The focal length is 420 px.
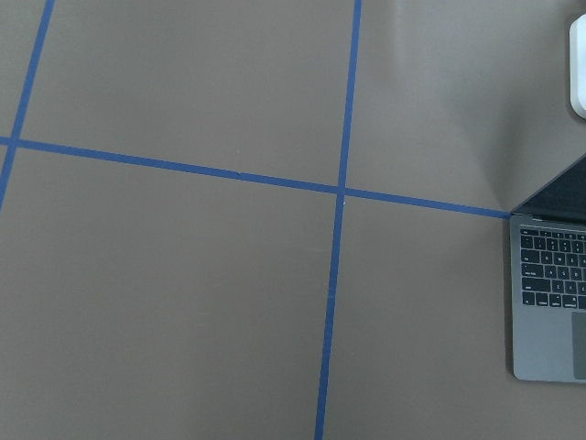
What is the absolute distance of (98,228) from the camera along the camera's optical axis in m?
0.503

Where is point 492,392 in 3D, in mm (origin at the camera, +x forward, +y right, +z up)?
(533, 250, -215)

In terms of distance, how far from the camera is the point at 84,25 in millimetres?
545

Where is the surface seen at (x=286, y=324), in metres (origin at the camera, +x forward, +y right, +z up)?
(0.513, -0.008, -0.125)

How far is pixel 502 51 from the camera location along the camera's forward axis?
0.625m

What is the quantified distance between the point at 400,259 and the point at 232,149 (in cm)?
25.8

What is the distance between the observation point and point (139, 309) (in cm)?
49.4

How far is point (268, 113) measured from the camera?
55.8 cm

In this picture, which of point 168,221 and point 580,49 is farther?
point 580,49

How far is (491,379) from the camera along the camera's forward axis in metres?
0.536

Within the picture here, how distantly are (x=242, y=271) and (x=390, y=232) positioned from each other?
19.7 centimetres

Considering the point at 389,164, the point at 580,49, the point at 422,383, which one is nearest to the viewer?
the point at 422,383

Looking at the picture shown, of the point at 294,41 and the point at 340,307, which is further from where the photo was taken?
the point at 294,41

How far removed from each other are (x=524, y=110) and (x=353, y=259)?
13.35 inches

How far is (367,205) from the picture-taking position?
1.819 feet

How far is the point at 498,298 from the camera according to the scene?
556 mm

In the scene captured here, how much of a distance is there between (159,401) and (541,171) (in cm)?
58.3

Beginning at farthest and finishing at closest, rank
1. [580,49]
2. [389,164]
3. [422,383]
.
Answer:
[580,49] → [389,164] → [422,383]

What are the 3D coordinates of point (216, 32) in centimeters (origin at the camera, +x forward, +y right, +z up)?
(56.8, -10.2, 25.3)

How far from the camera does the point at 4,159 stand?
0.502 m

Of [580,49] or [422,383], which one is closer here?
[422,383]

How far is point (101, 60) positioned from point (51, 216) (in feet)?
0.682

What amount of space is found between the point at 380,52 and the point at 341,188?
207 mm
